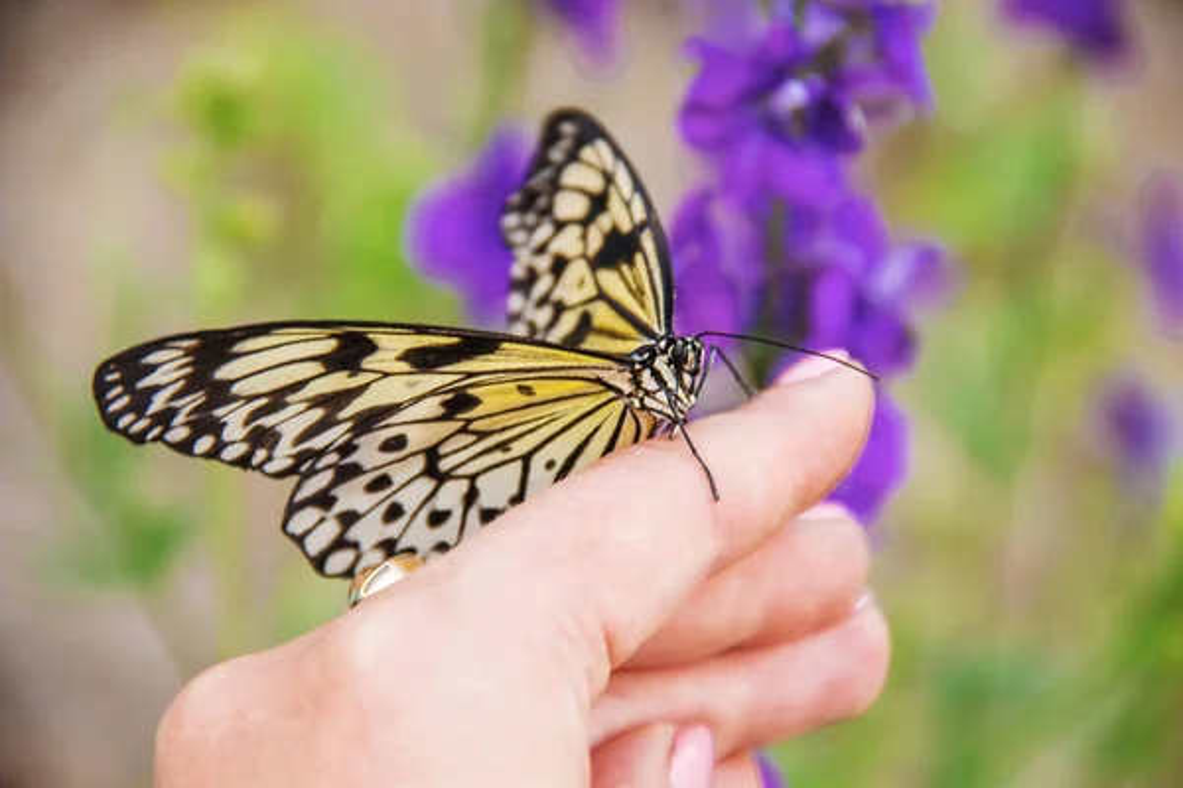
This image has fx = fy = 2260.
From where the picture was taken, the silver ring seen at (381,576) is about 27.1 centimeters away.
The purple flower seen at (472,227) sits 40.9 centimeters from the camera.
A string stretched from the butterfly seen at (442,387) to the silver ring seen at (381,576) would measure 2.9 centimeters.
